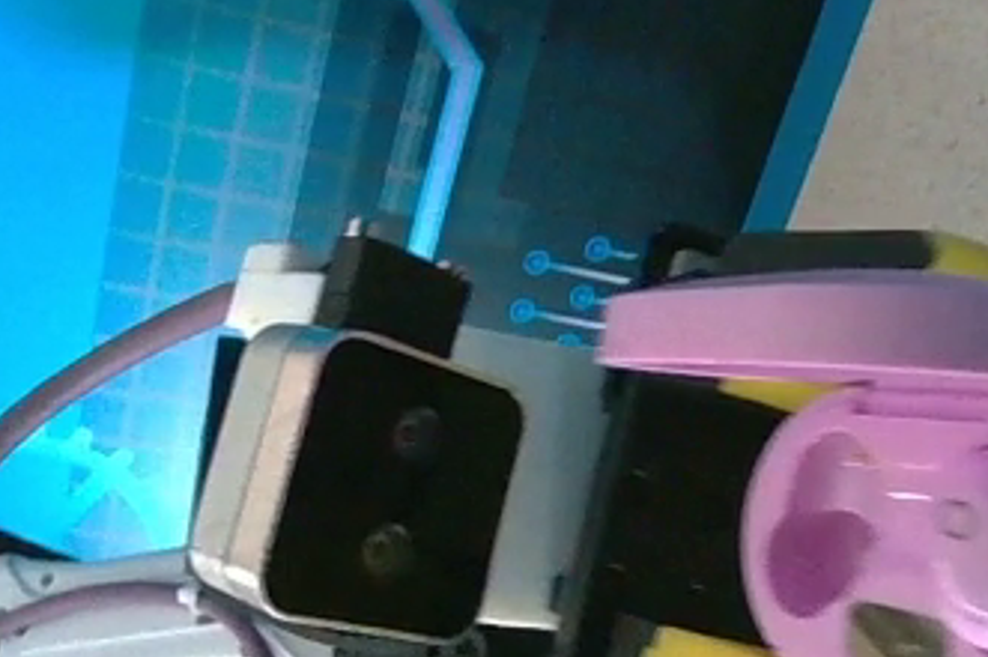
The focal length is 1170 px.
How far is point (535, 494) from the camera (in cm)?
20.8
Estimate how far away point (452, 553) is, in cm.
17.9
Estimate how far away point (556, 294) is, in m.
0.814
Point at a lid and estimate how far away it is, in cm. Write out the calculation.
Pixel: (935, 329)
Opposite edges: (855, 380), (860, 273)
Span in the image = sqrt((860 - 855)**2 + (380 - 273)**2) = 107 px
Actual span ~ 1.0 cm
Depth = focal length * actual span / span in the image = 1170 * 1.0 / 107 = 10.9 cm
